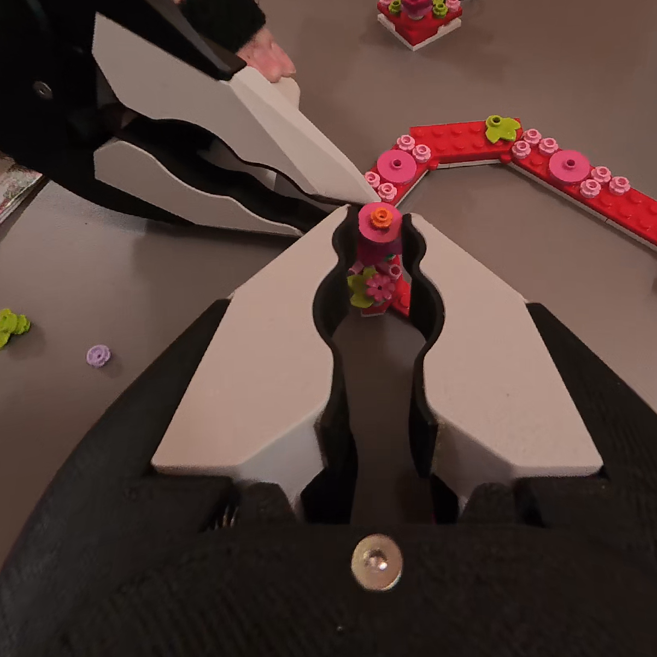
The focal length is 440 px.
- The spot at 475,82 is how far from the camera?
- 19.2 centimetres
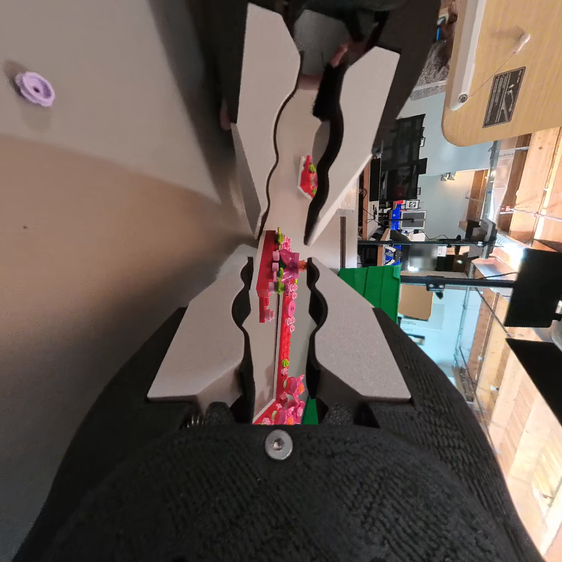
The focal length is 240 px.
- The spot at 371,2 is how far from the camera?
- 9.5 centimetres
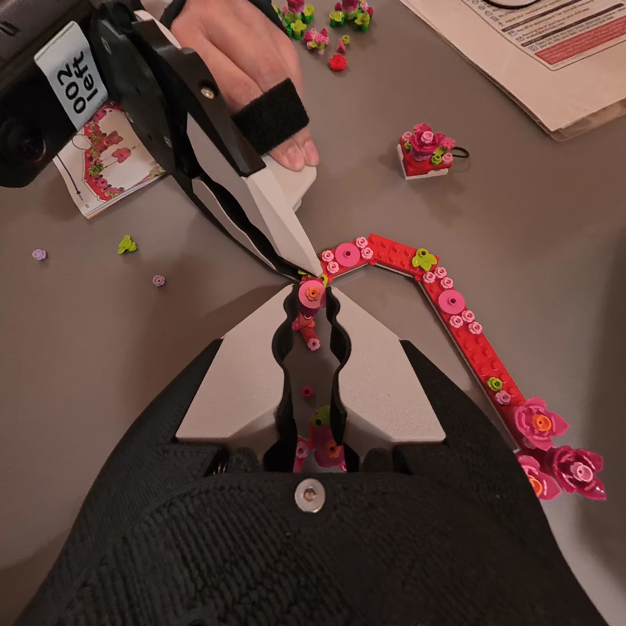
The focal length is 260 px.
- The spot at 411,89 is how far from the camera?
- 23.1 centimetres
